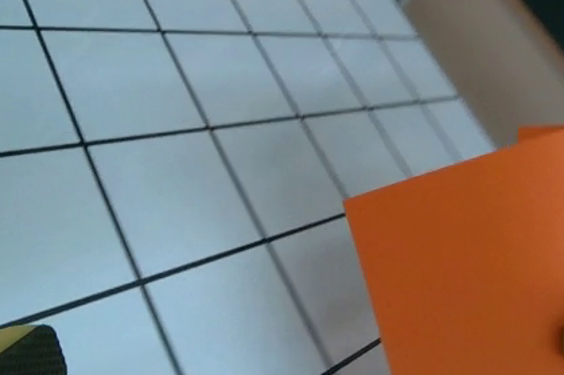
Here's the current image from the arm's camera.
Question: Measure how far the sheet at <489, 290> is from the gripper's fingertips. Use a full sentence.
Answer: Distance from the claw tips to the sheet at <489, 290> is estimated at 188 mm.

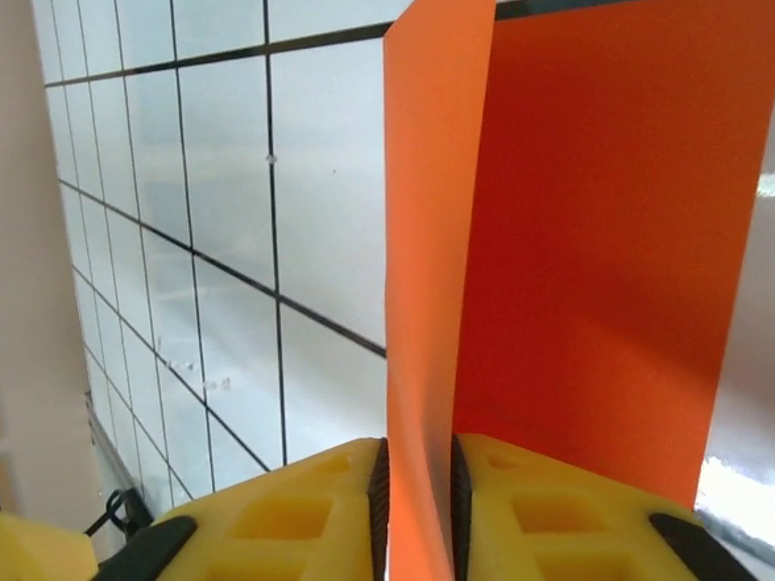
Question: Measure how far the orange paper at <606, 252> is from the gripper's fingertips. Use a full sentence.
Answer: Distance from the claw tips to the orange paper at <606, 252> is estimated at 57 mm.

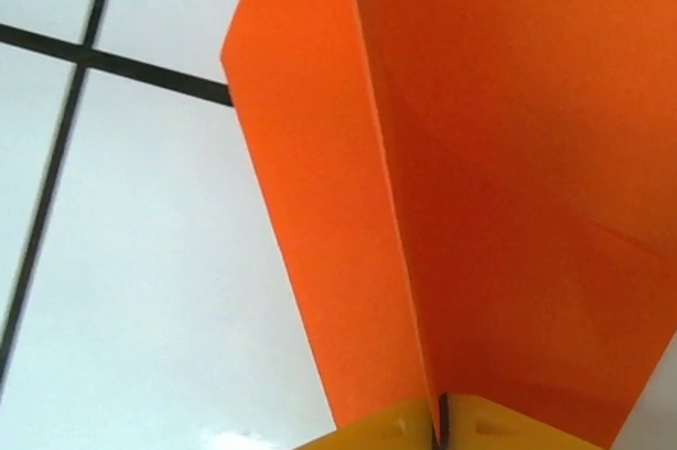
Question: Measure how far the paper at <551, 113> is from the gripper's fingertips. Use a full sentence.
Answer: Distance from the claw tips to the paper is estimated at 54 mm.

